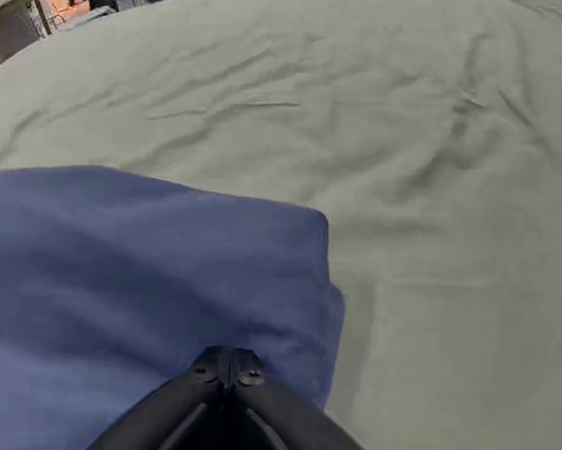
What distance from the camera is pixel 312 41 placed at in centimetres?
39.2

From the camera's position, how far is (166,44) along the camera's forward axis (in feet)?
1.56

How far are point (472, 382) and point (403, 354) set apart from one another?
0.04 meters

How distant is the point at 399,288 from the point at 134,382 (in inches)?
5.84

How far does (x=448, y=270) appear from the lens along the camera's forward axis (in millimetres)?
164

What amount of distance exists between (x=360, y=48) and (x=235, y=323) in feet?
1.12

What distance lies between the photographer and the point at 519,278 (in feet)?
0.50

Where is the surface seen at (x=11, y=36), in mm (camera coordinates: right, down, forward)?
(-1990, -1412, 1697)

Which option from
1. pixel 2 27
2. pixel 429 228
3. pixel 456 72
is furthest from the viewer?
pixel 2 27

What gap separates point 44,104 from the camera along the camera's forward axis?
0.39m

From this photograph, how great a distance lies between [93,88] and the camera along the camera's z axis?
1.267 feet

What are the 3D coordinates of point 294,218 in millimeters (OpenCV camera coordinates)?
(8, -4, 195)

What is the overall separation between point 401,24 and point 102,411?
0.56m

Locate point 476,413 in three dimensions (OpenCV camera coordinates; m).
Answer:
(0.087, 0.081, 0.118)

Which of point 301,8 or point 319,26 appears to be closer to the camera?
point 319,26

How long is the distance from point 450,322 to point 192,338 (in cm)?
13.1

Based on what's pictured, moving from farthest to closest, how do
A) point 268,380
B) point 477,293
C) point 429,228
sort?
point 429,228 > point 477,293 > point 268,380

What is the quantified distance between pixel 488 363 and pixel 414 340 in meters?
0.04

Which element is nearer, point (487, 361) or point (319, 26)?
point (487, 361)

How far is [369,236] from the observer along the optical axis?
0.18 m

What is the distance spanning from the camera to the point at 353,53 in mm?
352

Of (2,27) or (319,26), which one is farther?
(2,27)

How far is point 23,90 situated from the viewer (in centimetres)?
47.5
